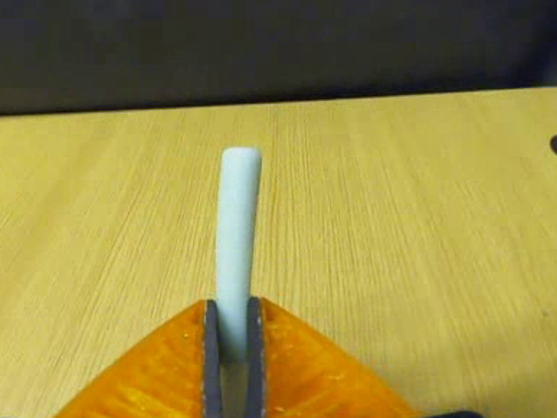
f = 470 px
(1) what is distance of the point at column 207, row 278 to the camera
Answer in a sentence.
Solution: The depth of the point at column 207, row 278 is 33.4 cm.
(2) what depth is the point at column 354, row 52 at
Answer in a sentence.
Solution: The z-distance from the camera to the point at column 354, row 52 is 49.8 cm.
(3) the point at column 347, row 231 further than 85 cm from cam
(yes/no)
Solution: No
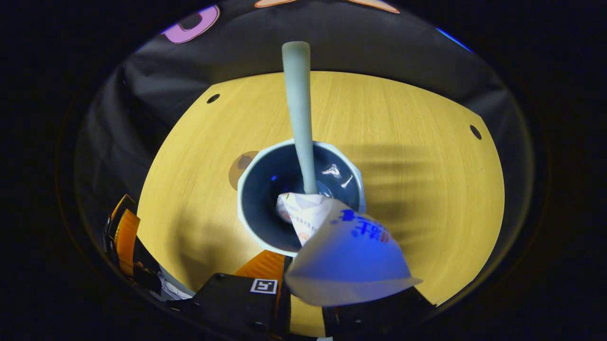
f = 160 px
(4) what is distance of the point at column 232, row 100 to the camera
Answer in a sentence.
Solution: The depth of the point at column 232, row 100 is 32.8 cm.
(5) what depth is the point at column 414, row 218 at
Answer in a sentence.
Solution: The z-distance from the camera to the point at column 414, row 218 is 15.7 cm.
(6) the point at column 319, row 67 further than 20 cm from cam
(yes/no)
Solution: Yes
